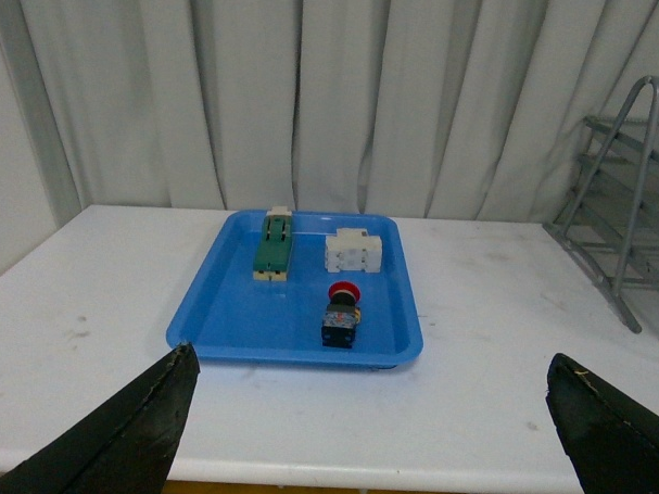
<question>What's the distance from my viewpoint to the spot at (446, 73)?</question>
<answer>618 millimeters</answer>
<question>How far away from the viewer does the tray near (229, 318) sit?</question>
<answer>509 millimeters</answer>
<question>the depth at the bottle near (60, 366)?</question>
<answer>bottle not visible</answer>
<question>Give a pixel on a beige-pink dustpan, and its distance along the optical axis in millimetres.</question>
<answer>not found</answer>
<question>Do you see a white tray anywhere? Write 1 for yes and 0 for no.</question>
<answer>0</answer>
